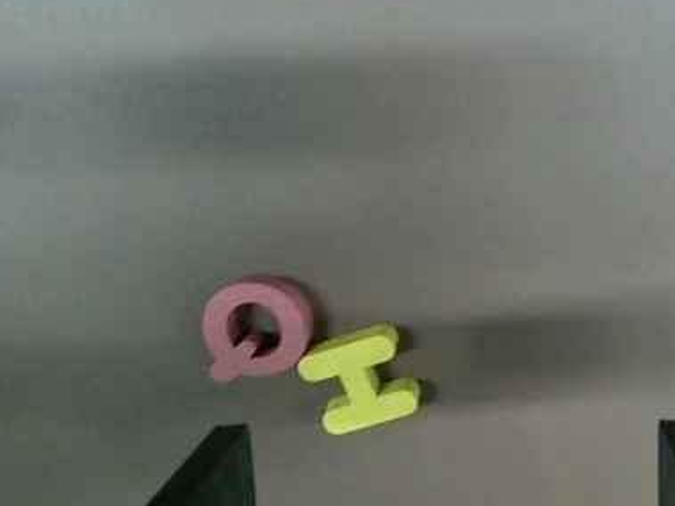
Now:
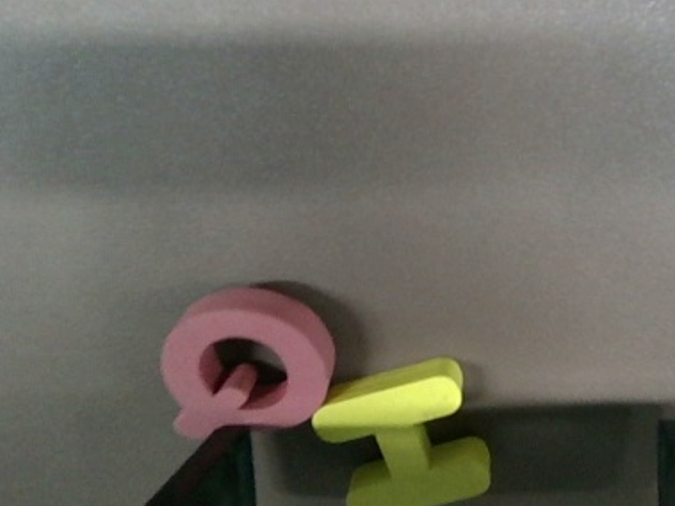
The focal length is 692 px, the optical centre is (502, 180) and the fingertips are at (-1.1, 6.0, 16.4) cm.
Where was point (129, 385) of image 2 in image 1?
[181, 337]
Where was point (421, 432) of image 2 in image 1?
[370, 372]
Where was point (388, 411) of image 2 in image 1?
[347, 359]
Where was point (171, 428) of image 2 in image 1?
[208, 374]
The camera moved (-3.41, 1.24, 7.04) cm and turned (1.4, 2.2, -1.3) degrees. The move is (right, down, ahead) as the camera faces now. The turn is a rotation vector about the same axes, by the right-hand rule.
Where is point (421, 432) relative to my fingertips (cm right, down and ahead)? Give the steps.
In image 1: (370, 372)
Lens distortion: small
Without the rotation = (370, 372) rotated by (-1.4, -2.2, 1.3) degrees = (337, 389)
Shift in x = 337 - 421 = -84 px
Pixels from centre = 337 - 502 = -165 px
Depth = (focal length × move right - pixels from centre × move ahead) / shift = (692 × (-3.41) - (-165) × 7.04) / (-84) = (-2359.72 - (-1161.6)) / (-84) = -1198.12 / (-84) = 14.3 cm
Right of the camera = (x - centre x) × depth / focal length = (421 - 502) × 14.3 / 692 = -1.7 cm
Down from the camera = (y - centre y) × depth / focal length = (432 - 180) × 14.3 / 692 = 5.2 cm
From the fingertips = (right, down, depth) - fingertips = (-1.7, 5.2, 14.3) - (-1.1, 6.0, 16.4) = (-0.6, -0.8, -2.1) cm
Would the fingertips close on that exact spot? yes
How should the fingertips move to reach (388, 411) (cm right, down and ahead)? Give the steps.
In image 1: (347, 359)
Lens distortion: small
Without the rotation = (347, 359) rotated by (-1.4, -2.2, 1.3) degrees = (313, 375)
Shift in x = 313 - 388 = -75 px
Pixels from centre = 313 - 502 = -189 px
Depth = (focal length × move right - pixels from centre × move ahead) / shift = (692 × (-3.41) - (-189) × 7.04) / (-75) = (-2359.72 - (-1330.56)) / (-75) = -1029.16 / (-75) = 13.7 cm
Right of the camera = (x - centre x) × depth / focal length = (388 - 502) × 13.7 / 692 = -2.3 cm
Down from the camera = (y - centre y) × depth / focal length = (411 - 180) × 13.7 / 692 = 4.6 cm
From the fingertips = (right, down, depth) - fingertips = (-2.3, 4.6, 13.7) - (-1.1, 6.0, 16.4) = (-1.2, -1.4, -2.7) cm
Would the fingertips close on that exact spot? maybe
